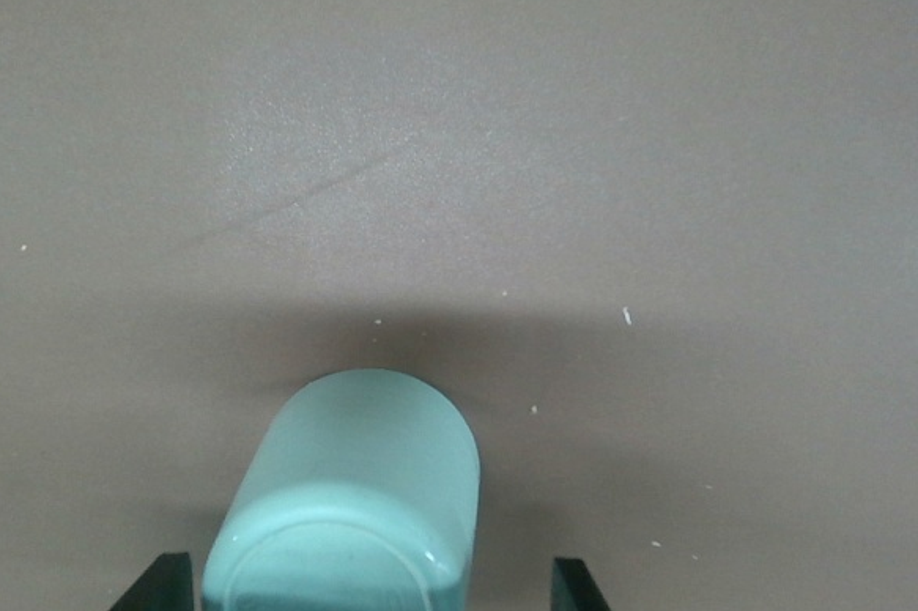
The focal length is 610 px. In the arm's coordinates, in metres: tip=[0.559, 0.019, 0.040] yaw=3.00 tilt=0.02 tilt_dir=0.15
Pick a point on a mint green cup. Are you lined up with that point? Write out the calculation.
Mint green cup: pixel (345, 559)
Where the gripper would land: (377, 572)
Error right in the image ≈ -0.003 m
Error up in the image ≈ 0.022 m
Image right, in the arm's axes = (cos(yaw), sin(yaw)) = (cos(3.00), sin(3.00)) = (-0.990, 0.141)
Image up, in the arm's axes = (-sin(yaw), cos(yaw)) = (-0.141, -0.990)
Move = error right · image right + error up · image up = -0.003 · (-0.990, 0.141) + 0.022 · (-0.141, -0.990) = (0.000, -0.022) m
Goal = tip + move = (0.559, 0.019) + (0.000, -0.022) = (0.559, -0.003) m
Length of the move = √(0.000² + (-0.022)²) = 0.022 m
Lined up (within 0.02 m)? 0.022 ≥ 0.02, so no
